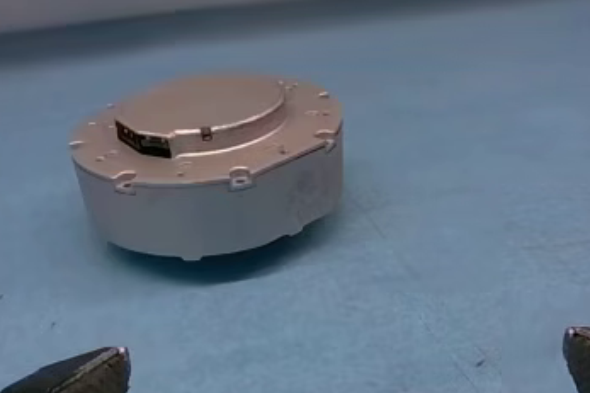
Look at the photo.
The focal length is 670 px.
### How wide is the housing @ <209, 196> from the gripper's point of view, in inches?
3.8 inches

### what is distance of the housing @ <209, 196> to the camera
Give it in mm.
226 millimeters

